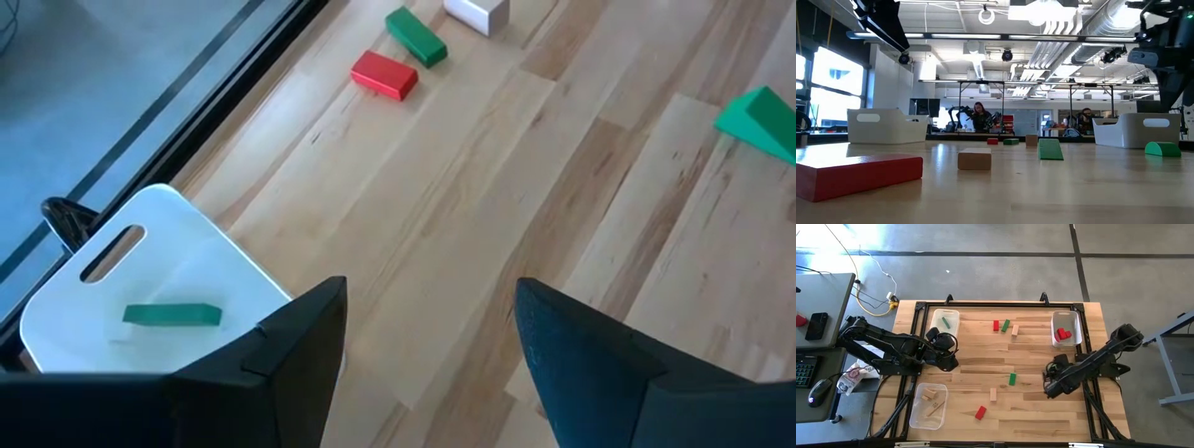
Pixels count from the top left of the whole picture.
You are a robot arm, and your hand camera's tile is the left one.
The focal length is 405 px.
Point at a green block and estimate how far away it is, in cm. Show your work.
Pixel: (171, 315)
Endpoints: (123, 315), (221, 314)
Span in the image = √((221 - 123)² + (315 - 314)²) = 98 px
True span ≈ 7.7 cm
Depth = focal length · true span / span in the image = 405 · 7.7 / 98 = 31.8 cm
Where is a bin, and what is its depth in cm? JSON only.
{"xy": [150, 269], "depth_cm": 33.5}
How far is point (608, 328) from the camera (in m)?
0.08
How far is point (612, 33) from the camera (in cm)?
36.7
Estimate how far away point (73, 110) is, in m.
1.82
